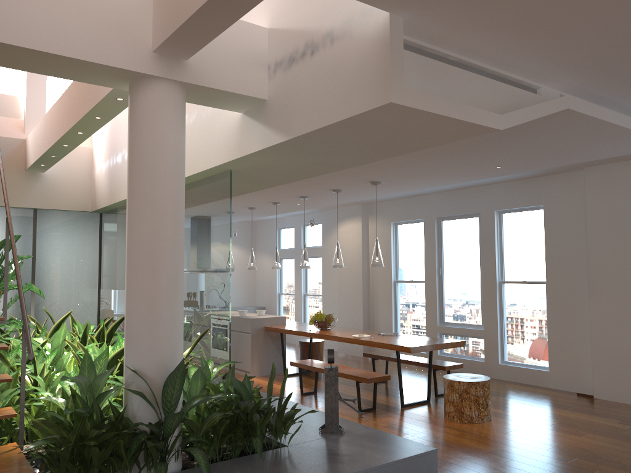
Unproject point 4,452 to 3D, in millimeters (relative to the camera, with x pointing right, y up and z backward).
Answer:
(-1628, -1129, -2855)

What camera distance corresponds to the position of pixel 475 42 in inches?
117

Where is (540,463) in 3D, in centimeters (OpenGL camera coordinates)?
(172, -173, -417)

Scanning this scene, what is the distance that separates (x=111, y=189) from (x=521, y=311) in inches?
214

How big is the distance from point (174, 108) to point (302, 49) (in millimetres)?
825

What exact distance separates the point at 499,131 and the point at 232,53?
209 centimetres

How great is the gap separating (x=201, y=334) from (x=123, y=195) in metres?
2.34

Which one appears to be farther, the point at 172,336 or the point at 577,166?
the point at 577,166

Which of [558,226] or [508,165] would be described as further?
[558,226]

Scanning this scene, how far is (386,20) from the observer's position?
265 centimetres

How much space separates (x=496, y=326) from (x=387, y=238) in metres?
2.51

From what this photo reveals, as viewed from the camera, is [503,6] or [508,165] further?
[508,165]

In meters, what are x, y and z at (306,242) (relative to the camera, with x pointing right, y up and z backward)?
(-0.19, -0.12, -11.44)

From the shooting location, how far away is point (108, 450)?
9.07 ft

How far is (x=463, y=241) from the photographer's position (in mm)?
8183

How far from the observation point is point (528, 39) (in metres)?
2.94

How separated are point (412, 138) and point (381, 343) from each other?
3.21m

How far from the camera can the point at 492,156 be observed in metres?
5.01

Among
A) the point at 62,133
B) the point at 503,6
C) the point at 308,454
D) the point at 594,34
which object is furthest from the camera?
the point at 62,133

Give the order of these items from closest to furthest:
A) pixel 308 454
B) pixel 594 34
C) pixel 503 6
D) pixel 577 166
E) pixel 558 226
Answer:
1. pixel 503 6
2. pixel 594 34
3. pixel 308 454
4. pixel 577 166
5. pixel 558 226

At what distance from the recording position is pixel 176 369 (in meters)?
2.86

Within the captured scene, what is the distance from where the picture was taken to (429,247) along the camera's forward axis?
339 inches

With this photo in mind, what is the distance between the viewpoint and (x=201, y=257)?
15.0 feet
